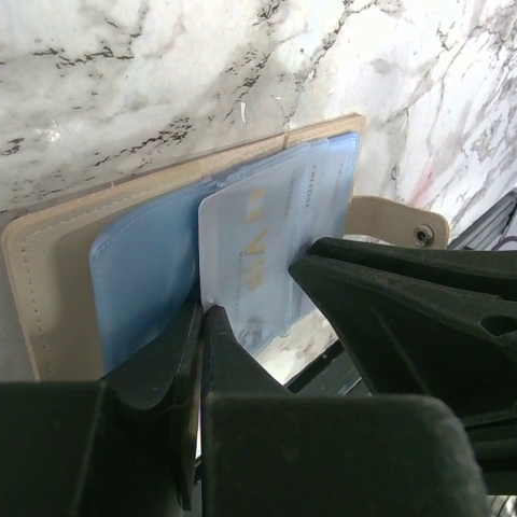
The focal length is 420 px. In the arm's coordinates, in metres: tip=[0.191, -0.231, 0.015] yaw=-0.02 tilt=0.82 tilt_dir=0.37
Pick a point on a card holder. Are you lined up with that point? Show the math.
Card holder: pixel (54, 269)
Going straight down, the gripper lands at: (185, 306)
Gap right in the picture ≈ -0.044 m
Gap up in the picture ≈ 0.041 m
Picture right, in the arm's axes = (cos(yaw), sin(yaw)) = (cos(-0.02), sin(-0.02)) = (1.000, -0.020)
Picture up, in the arm's axes = (-sin(yaw), cos(yaw)) = (0.020, 1.000)
Move = gap right × picture right + gap up × picture up = -0.044 × (1.000, -0.020) + 0.041 × (0.020, 1.000) = (-0.043, 0.042) m
Target = tip + move = (0.191, -0.231) + (-0.043, 0.042) = (0.148, -0.189) m
Distance to move = √((-0.043)² + 0.042²) = 0.060 m
Lined up (within 0.02 m)? 0.060 ≥ 0.02, so no
